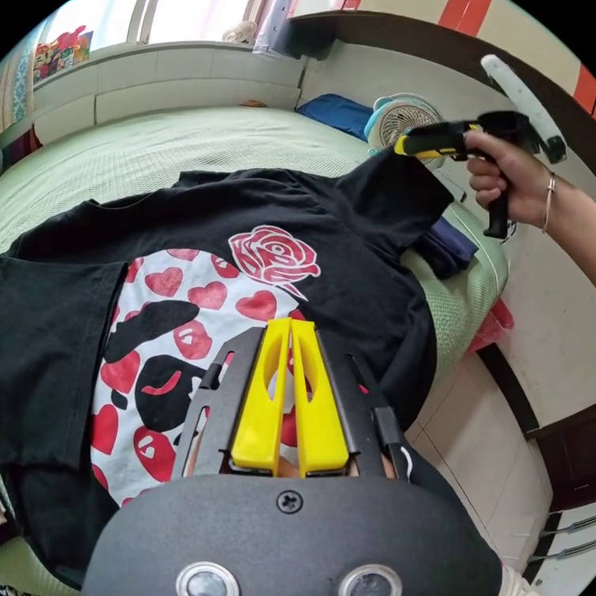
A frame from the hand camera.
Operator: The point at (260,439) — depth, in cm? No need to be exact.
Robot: It's 6 centimetres away.
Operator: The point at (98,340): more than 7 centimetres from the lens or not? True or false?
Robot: True.
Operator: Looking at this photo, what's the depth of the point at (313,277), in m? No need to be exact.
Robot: 0.26 metres or so.
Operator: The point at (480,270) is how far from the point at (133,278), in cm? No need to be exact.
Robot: I'd say 71 centimetres.
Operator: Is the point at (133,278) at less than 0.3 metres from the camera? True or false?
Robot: True.
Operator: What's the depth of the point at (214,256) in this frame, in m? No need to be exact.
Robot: Looks like 0.25 metres.
